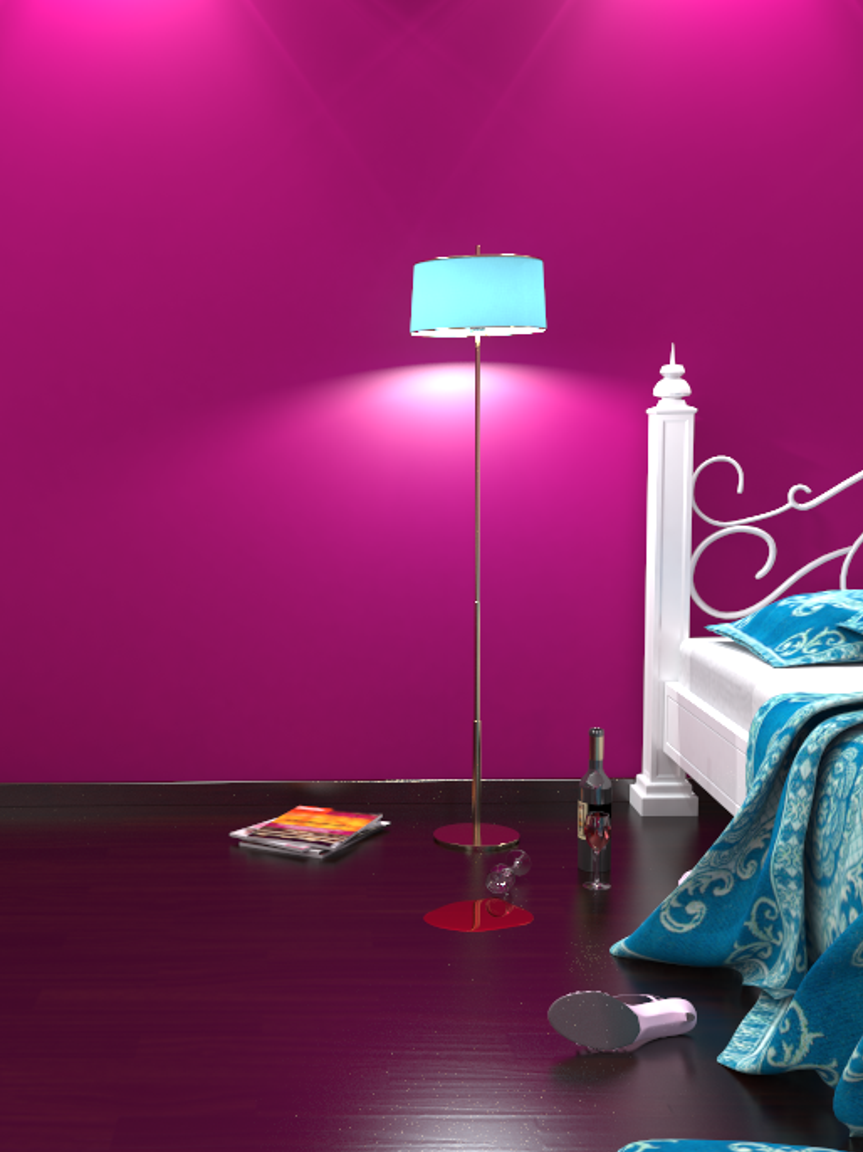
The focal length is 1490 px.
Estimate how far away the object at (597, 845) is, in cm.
310.1
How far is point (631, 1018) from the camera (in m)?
2.295
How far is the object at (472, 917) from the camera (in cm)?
293.9
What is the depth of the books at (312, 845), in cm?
353.1
